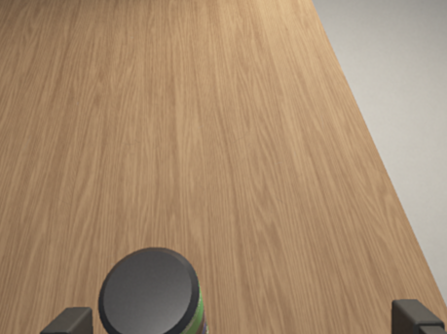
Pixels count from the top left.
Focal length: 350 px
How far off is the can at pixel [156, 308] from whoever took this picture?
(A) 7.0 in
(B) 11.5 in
A

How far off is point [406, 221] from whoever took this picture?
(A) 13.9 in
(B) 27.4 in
A

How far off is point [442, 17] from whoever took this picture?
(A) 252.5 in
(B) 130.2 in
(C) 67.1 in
C

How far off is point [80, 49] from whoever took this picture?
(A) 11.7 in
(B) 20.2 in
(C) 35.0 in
B

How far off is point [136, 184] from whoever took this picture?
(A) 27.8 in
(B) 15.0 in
B

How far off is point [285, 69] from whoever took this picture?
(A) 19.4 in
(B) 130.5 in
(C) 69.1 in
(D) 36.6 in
A

